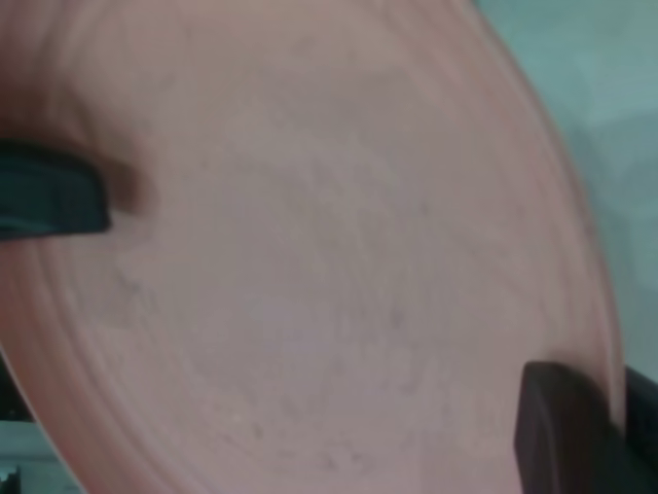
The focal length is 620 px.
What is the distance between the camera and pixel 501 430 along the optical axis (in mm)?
137

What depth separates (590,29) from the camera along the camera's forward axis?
0.843ft

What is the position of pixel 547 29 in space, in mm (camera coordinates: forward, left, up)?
(276, -98, 97)

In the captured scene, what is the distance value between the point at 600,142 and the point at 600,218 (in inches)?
1.20

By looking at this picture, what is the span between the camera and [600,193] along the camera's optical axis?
9.39 inches

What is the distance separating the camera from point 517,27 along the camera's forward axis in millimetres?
290

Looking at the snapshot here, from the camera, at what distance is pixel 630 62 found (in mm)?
239

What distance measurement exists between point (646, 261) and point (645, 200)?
0.022 metres

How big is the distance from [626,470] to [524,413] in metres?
0.025

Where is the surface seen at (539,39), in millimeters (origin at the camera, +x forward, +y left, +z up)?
(279, -95, 94)

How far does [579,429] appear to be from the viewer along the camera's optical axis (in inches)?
3.83

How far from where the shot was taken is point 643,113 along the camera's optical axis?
23.1 centimetres

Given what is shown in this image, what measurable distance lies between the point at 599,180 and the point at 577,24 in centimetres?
7.2

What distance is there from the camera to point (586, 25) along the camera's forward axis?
0.850ft

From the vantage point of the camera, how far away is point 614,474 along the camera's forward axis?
8.5 centimetres

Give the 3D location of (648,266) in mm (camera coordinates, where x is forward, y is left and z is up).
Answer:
(218, -112, -5)
